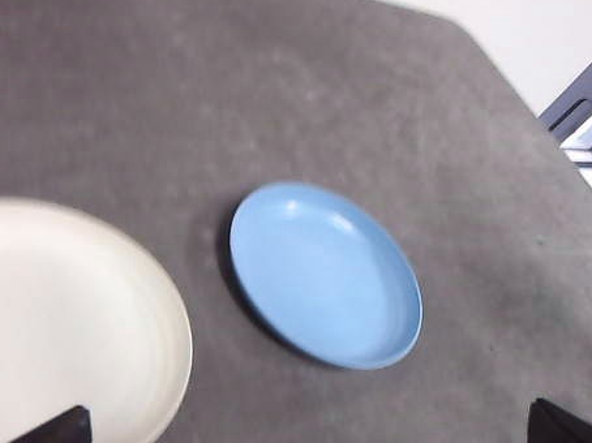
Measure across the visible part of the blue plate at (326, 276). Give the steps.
Real size ≈ 19.8 cm
Edge pixels: (247, 197), (404, 354)
Apparent size = sqrt((404 - 247)^2 + (354 - 197)^2) = 222 px
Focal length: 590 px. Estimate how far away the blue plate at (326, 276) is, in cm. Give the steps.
Depth = focal length * real size / apparent size = 590 * 19.8 / 222 = 52.6 cm
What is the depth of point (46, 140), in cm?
48.4
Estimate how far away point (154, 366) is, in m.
0.411
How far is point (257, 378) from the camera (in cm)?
45.5
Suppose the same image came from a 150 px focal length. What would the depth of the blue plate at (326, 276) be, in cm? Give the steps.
Depth = focal length * real size / apparent size = 150 * 19.8 / 222 = 13.4 cm
